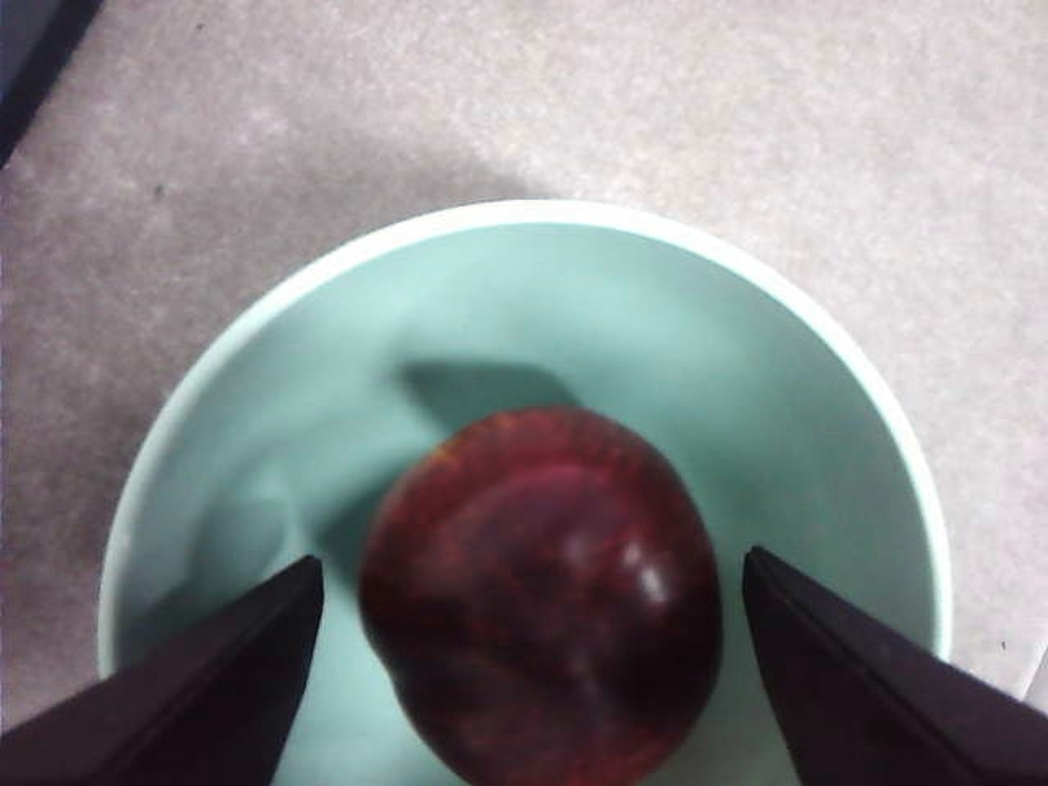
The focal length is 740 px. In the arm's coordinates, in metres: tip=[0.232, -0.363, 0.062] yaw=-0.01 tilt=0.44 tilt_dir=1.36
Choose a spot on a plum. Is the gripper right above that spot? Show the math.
Plum: at (541, 600)
Where the gripper would land: (542, 572)
Error right in the image ≈ -0.002 m
Error up in the image ≈ -0.001 m
Image right, in the arm's axes = (cos(yaw), sin(yaw)) = (cos(-0.01), sin(-0.01)) = (1.000, -0.010)
Image up, in the arm's axes = (-sin(yaw), cos(yaw)) = (0.010, 1.000)
Move = error right * image right + error up * image up = -0.002 * (1.000, -0.010) + (-0.001) * (0.010, 1.000) = (-0.002, -0.001) m
Target = tip + move = (0.232, -0.363) + (-0.002, -0.001) = (0.230, -0.364) m
Length of the move = sqrt((-0.002)^2 + (-0.001)^2) = 0.002 m
Lined up (within 0.02 m)? 0.002 < 0.02, so yes
